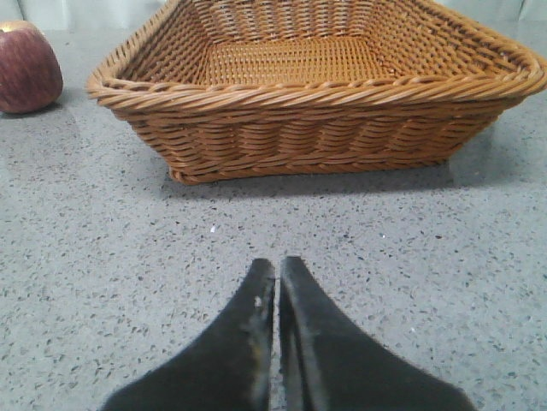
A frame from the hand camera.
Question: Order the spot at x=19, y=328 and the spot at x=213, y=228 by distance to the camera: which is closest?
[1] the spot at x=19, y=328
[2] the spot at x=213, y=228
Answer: 1

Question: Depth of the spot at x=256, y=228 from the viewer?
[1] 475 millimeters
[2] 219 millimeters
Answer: 2

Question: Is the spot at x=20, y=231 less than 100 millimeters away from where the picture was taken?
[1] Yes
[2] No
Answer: 2

